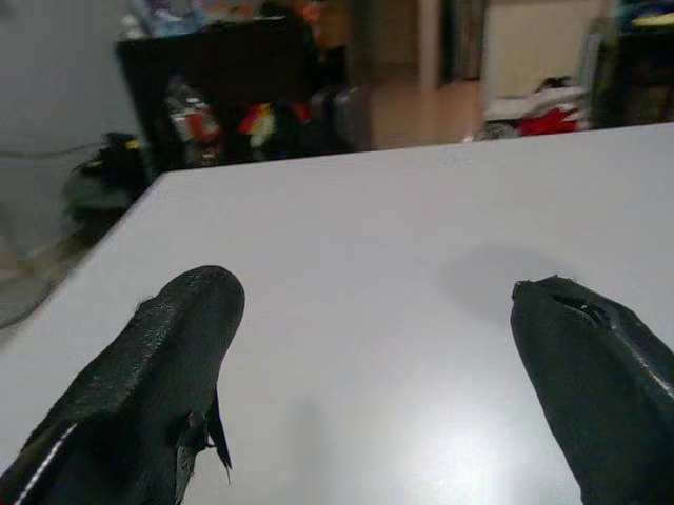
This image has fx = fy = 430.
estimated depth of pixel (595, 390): 2.9 in.
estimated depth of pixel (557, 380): 3.3 in.
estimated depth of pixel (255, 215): 19.2 in.
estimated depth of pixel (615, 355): 2.7 in.
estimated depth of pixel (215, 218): 19.4 in.
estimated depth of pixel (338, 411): 10.4 in.
